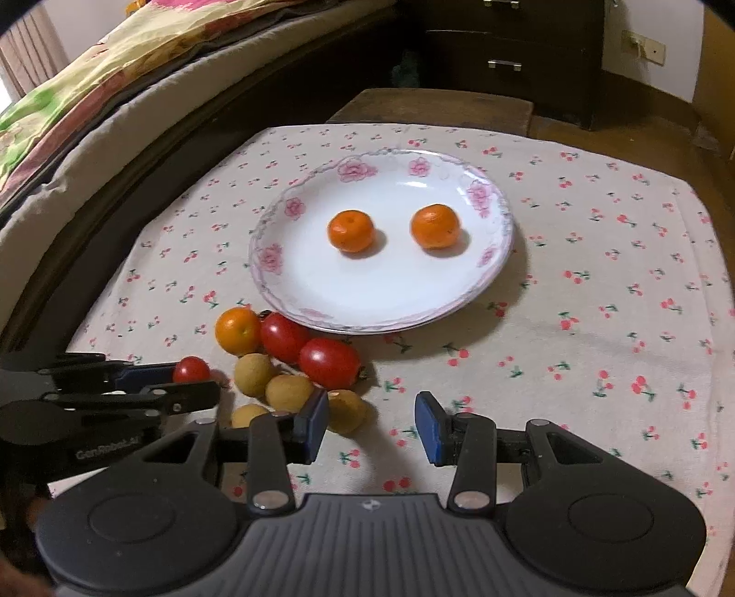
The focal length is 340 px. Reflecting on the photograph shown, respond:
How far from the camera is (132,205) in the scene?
31.5 centimetres

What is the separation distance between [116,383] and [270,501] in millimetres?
182

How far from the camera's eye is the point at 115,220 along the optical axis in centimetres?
30.2

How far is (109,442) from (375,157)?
28.4 centimetres

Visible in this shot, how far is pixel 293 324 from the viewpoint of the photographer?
0.677 ft

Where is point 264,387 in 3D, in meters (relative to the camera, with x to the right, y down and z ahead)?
(-0.064, 0.041, 0.195)

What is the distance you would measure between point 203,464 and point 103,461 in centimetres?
9.2

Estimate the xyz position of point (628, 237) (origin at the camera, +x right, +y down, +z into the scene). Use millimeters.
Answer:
(211, -67, 216)

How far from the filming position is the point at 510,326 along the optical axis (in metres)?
0.201

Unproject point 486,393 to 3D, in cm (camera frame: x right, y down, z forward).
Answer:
(6.5, 4.2, 18.3)

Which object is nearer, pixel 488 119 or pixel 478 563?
pixel 478 563

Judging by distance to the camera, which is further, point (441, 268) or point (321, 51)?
point (321, 51)

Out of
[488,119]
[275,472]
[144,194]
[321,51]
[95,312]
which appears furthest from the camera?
[321,51]

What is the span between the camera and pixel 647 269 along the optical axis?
197 mm

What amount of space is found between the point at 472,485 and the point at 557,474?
0.76 inches

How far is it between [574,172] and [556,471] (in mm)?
311

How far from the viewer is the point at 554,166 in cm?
27.4

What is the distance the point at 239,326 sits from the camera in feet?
0.686

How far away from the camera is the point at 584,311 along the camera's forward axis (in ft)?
0.638

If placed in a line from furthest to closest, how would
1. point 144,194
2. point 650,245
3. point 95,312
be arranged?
point 144,194 → point 95,312 → point 650,245

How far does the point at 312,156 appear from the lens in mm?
361

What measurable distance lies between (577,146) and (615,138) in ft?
0.616

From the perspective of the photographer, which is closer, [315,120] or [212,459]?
[212,459]
